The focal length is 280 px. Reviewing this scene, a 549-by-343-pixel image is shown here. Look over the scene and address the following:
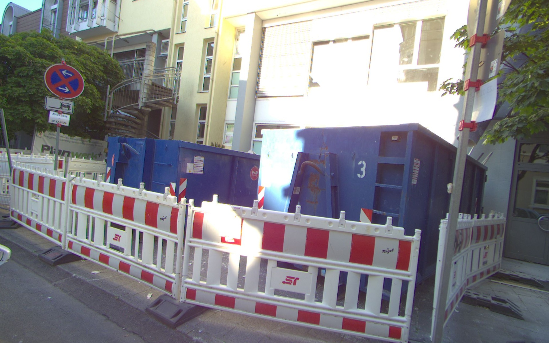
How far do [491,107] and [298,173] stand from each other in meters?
2.45

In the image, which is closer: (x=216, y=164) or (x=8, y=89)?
(x=216, y=164)

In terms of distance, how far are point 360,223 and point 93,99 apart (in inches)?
407

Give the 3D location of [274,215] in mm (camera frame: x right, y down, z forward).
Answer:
(-18, 531, 4351)

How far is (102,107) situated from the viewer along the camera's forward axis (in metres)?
10.2

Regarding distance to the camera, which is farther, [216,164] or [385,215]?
[216,164]

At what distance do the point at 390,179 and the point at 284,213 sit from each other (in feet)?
4.80

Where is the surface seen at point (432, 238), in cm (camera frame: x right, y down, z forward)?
(222, 81, 399)

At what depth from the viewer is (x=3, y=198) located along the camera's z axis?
19.4ft

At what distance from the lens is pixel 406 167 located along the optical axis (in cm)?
320

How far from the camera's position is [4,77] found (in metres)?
9.15

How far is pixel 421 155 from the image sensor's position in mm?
3347

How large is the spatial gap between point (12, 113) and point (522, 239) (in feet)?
47.5

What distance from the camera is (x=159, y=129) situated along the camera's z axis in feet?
44.5

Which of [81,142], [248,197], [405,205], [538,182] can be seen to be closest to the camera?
[405,205]

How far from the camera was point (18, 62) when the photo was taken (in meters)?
8.42

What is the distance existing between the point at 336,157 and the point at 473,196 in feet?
13.4

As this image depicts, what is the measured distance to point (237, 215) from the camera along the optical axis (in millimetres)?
5885

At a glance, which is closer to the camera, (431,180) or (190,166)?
(431,180)

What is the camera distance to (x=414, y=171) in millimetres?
3135

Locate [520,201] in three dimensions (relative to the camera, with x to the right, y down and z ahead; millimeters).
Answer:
(6315, 544, 7273)

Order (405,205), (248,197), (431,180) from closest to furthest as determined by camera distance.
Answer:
(405,205)
(431,180)
(248,197)

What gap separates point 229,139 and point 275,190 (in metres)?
9.16
